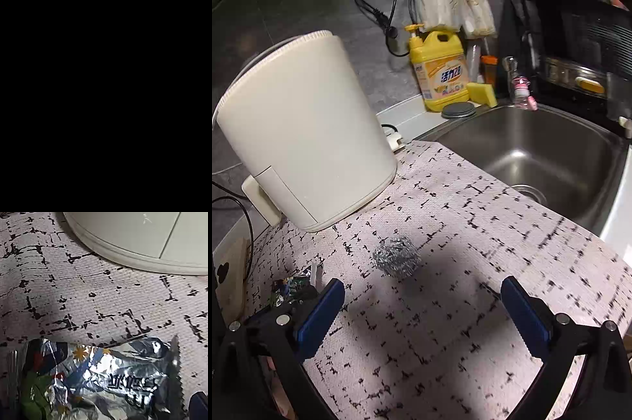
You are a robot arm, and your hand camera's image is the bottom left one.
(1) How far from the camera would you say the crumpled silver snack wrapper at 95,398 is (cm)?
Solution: 10.8 cm
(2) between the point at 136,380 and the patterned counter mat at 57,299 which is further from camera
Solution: the patterned counter mat at 57,299
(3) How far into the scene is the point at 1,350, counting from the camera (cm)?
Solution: 13.3 cm
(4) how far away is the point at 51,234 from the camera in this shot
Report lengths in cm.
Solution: 20.4 cm
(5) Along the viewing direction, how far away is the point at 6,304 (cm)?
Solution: 15.2 cm
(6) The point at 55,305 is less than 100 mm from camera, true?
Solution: no
